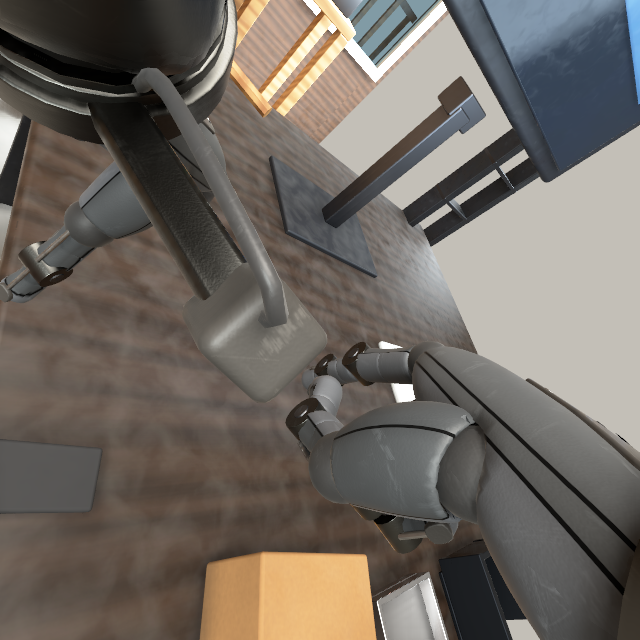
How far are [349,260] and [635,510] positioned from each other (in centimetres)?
98.1

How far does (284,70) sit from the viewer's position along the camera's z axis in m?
2.08

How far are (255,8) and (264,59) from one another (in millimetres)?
738

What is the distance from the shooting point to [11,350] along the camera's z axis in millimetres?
376

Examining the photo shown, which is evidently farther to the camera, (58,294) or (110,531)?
(58,294)

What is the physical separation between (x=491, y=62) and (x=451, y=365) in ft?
2.73

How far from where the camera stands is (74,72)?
81 millimetres

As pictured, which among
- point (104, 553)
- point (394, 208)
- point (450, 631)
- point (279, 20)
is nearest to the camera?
point (104, 553)

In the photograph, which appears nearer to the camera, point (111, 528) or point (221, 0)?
point (221, 0)

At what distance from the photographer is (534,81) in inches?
29.11

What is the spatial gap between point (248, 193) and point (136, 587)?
2.339 feet

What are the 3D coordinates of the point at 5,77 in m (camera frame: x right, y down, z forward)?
(-0.066, -0.051, 0.079)

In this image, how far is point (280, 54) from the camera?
2.29m

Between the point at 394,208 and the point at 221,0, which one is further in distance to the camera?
the point at 394,208

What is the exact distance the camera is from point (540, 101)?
783 millimetres

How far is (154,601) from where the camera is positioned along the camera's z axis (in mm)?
365

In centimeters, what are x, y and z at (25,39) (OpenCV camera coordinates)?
(-5.4, -5.2, 7.0)

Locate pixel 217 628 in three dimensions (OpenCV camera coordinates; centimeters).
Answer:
(-9.8, 29.6, 36.3)

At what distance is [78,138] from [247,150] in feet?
2.99

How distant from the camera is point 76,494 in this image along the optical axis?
0.35 meters

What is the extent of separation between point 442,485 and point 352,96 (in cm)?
300.7

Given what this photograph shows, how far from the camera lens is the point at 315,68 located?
6.150ft

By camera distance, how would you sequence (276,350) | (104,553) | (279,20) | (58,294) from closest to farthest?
1. (276,350)
2. (104,553)
3. (58,294)
4. (279,20)
